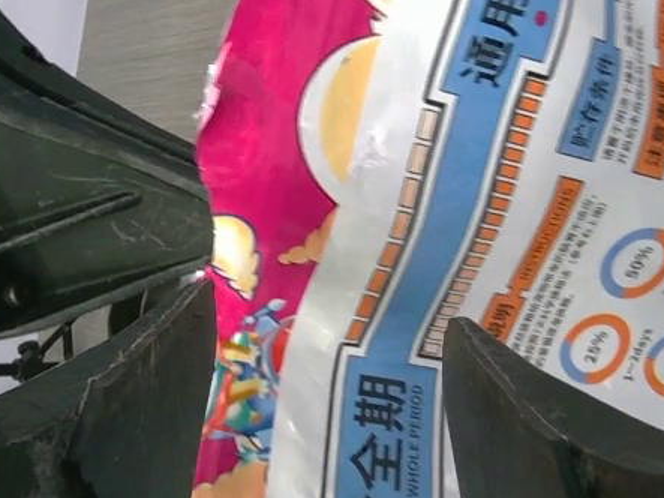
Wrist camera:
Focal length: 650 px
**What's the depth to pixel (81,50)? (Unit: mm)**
794 mm.

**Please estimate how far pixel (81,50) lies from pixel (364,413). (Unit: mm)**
755 mm.

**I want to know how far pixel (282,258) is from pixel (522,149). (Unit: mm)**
69 mm.

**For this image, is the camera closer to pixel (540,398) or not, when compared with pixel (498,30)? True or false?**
True.

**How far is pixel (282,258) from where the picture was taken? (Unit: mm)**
159 mm.

